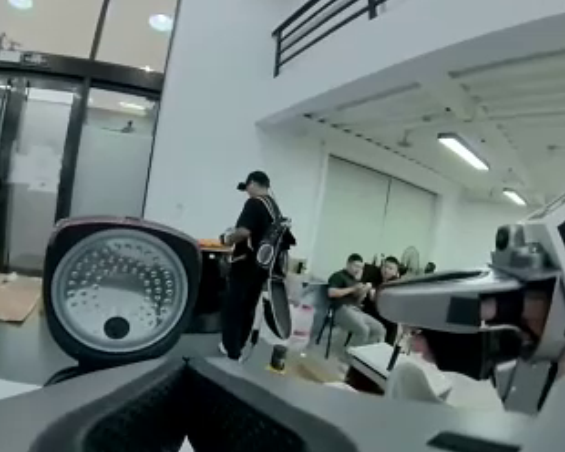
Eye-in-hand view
please estimate depth for the raised rice cooker lid seen at 121,288
(Unit: centimetres) Roughly is fine. Return JSON. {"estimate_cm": 39}
What's the depth of the spot at pixel 323,135 in this frame (centimetres)? Roughly is fine. Return JSON. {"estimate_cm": 393}
does the spot at pixel 389,75 sit closer to the lens than the spot at pixel 124,70 does
Return JSON. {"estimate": true}
How far into the scene is the spot at pixel 126,55, counting from the camera (centimetres)? Roughly is fine. Return JSON. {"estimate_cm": 259}
Tell me the distance from the viewpoint to the spot at pixel 33,347. (Unit: centimetres) Roughly is fine. Return JSON. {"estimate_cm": 135}
More than 100 cm between the camera and the spot at pixel 95,55? Return JSON. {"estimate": true}
I'd like the distance from the camera to the spot at pixel 287,95. (Unit: centimetres) Roughly is fine. Return JSON. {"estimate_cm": 278}
